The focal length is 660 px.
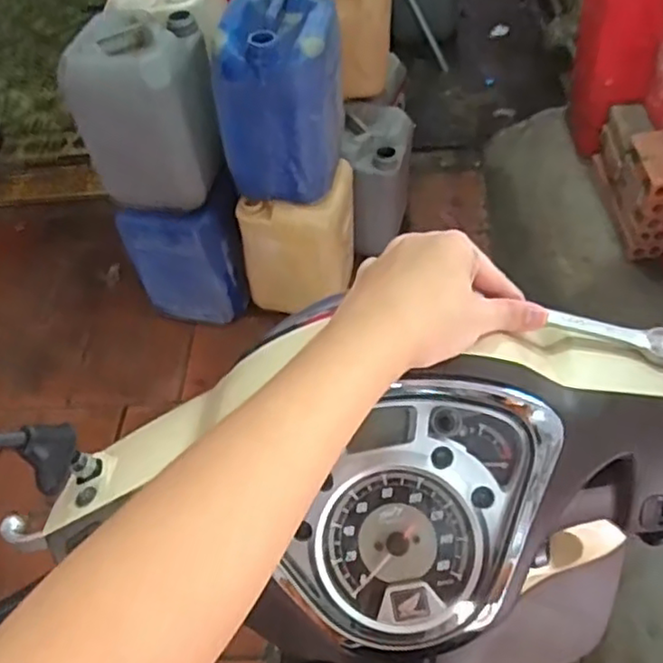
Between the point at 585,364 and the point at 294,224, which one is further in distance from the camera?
the point at 294,224

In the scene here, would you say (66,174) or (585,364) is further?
(66,174)

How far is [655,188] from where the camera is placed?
1668mm

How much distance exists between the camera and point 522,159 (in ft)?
7.16

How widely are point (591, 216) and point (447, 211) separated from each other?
0.43 meters

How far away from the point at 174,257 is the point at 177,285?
75mm

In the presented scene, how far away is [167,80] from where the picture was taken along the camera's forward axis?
1329mm

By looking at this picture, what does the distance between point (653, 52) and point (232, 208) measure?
4.116ft

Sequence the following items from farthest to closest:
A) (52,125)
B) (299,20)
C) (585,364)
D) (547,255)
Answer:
(52,125) > (547,255) > (299,20) > (585,364)

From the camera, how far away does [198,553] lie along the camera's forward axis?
0.22m

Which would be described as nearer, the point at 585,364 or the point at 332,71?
the point at 585,364

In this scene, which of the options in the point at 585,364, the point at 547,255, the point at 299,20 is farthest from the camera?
the point at 547,255

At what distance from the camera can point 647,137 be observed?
5.587ft

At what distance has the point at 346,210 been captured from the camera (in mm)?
1688

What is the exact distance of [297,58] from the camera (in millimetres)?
1260

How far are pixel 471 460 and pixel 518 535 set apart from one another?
0.05m

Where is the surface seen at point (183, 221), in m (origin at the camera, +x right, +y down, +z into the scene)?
(-0.357, -0.266, 1.581)

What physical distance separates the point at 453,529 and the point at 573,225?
1.85 metres

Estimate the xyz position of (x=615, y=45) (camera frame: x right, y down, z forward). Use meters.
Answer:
(0.810, -0.815, 1.895)

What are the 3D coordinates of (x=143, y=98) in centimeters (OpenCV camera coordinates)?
(-38.2, -47.4, 133.2)

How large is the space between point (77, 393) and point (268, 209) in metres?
0.75

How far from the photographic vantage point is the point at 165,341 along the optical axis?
5.953ft

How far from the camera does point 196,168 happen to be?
1489mm
